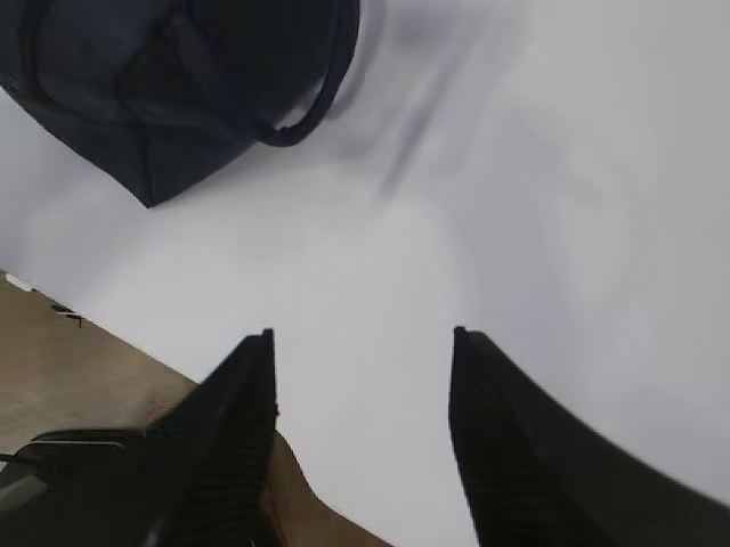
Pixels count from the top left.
How far do the arm's fingertips sit from the dark strap located at column 199, row 56? Answer in millimetres. -> 220 millimeters in a straight line.
